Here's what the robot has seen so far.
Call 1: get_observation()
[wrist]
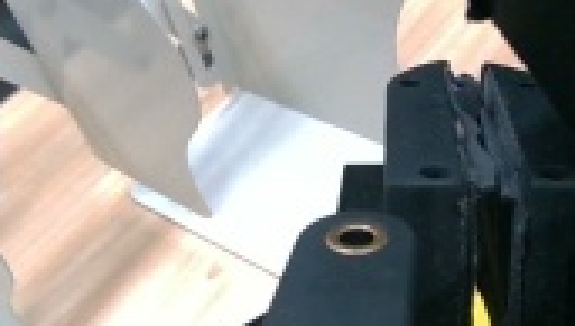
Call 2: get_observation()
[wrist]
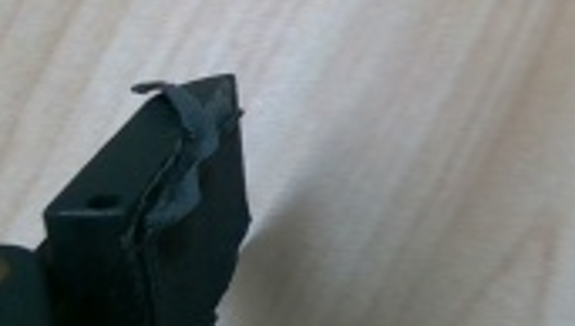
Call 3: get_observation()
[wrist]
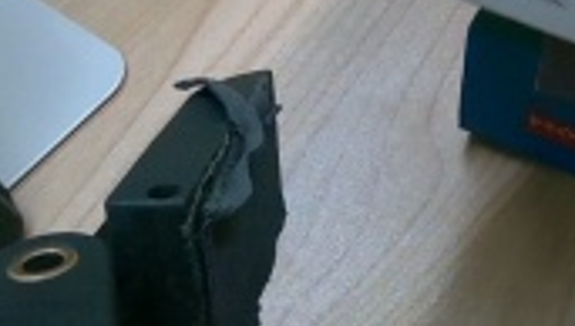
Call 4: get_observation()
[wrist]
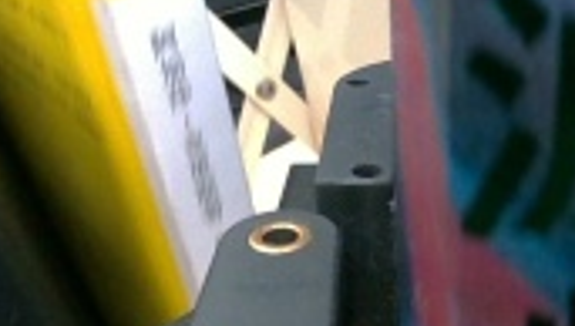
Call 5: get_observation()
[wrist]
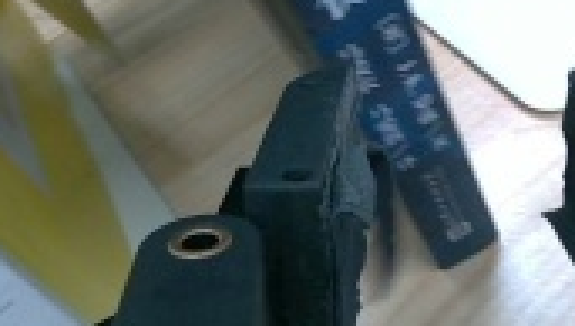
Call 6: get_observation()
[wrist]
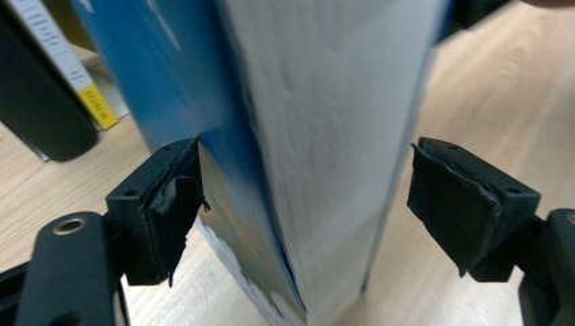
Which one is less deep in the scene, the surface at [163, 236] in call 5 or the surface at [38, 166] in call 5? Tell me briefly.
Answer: I'd say the surface at [163, 236] in call 5.
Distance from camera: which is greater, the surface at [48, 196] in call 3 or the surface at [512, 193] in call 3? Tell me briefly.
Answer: That would be the surface at [48, 196] in call 3.
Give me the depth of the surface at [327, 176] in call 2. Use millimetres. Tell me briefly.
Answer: Maybe 111 mm.
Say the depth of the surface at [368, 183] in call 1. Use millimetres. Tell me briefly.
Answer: Approximately 99 mm.
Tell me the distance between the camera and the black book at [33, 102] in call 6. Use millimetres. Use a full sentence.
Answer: The camera is 189 mm from the black book at [33, 102] in call 6.
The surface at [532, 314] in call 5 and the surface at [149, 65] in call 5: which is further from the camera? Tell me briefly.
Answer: The farther one is the surface at [149, 65] in call 5.
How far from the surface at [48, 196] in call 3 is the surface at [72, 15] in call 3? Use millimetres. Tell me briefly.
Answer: They're about 52 mm apart.
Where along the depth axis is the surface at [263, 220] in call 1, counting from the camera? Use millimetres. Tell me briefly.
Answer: Somewhere near 331 mm.
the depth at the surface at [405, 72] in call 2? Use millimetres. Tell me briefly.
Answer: 116 mm from the camera.
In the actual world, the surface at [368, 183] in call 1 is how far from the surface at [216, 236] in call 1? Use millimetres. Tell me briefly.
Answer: Approximately 237 mm.
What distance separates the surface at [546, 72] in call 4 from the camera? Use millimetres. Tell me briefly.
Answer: Around 40 mm.
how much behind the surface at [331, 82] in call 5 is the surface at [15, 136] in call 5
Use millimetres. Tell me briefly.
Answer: By about 48 mm.
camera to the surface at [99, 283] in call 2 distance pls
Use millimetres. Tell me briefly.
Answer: Its depth is about 70 mm.
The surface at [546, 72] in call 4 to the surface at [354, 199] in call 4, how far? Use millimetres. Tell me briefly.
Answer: Approximately 47 mm.
